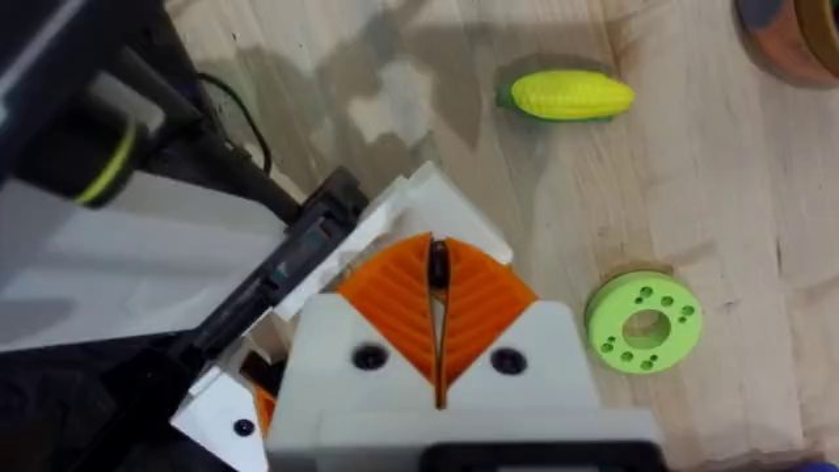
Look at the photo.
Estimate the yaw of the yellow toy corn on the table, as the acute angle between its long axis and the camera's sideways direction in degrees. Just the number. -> 1
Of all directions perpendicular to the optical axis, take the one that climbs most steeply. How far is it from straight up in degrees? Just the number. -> 71
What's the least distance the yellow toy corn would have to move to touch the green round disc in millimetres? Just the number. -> 121
